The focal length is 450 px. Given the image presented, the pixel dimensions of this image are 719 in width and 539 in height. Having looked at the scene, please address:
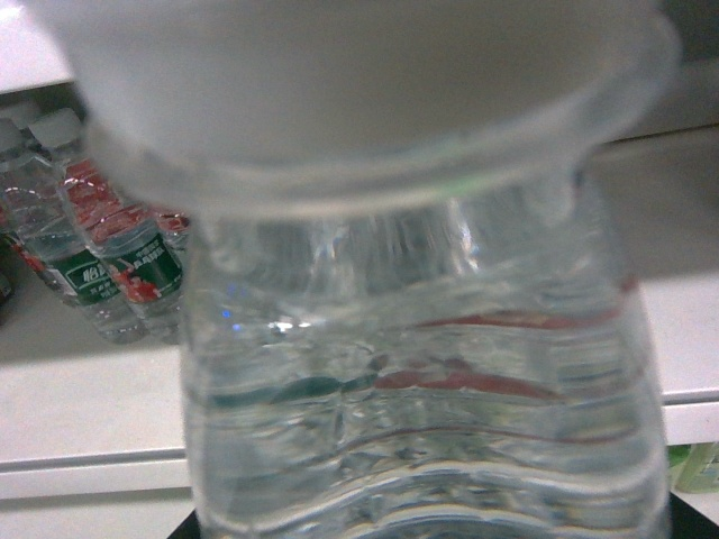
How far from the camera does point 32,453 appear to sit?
1.243ft

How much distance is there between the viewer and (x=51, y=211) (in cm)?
37.1

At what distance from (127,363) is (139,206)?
17.1cm

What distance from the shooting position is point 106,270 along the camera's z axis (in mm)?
387

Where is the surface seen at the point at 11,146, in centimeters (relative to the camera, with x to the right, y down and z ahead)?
(-28.5, -10.7, 35.6)

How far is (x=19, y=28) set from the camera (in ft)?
0.48

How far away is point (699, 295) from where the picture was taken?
0.36 m

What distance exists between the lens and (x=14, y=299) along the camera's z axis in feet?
1.86

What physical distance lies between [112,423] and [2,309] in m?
0.30

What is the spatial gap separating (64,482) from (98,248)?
0.20m

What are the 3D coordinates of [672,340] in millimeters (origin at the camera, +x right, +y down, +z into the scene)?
(227, 45, 331)

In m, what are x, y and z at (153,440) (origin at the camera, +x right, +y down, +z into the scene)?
(-0.175, 0.132, 0.364)

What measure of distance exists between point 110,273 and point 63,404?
0.14 m

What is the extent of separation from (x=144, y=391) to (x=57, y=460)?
82mm

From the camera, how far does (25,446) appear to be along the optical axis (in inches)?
15.18

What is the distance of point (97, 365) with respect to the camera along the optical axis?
0.45m

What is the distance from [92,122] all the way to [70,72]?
179mm

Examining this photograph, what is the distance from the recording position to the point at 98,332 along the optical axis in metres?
0.49
